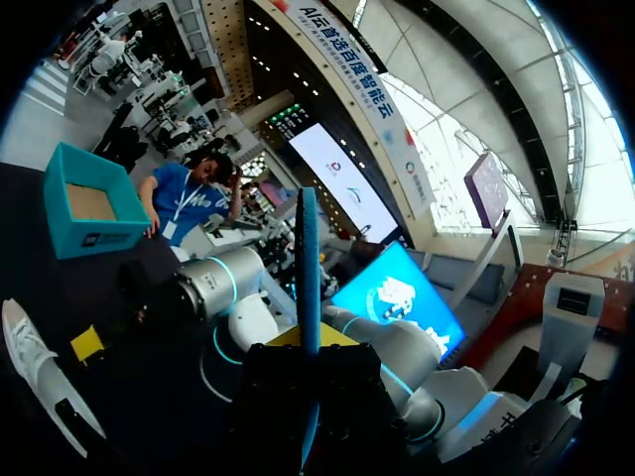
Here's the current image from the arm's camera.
Query: how far is it the spot at pixel (320, 108) to the spot at pixel (377, 216)
[1] 9.11 m [2] 4.73 m
Result: [2] 4.73 m
Query: Is it the spot at pixel (376, 237) or the spot at pixel (400, 139) that's farther from the camera?
[1] the spot at pixel (376, 237) [2] the spot at pixel (400, 139)
Result: [1] the spot at pixel (376, 237)
Query: Estimate the camera's range to the spot at pixel (283, 166).
[1] 4.76 m [2] 12.08 m [3] 2.98 m [4] 7.58 m
Result: [4] 7.58 m
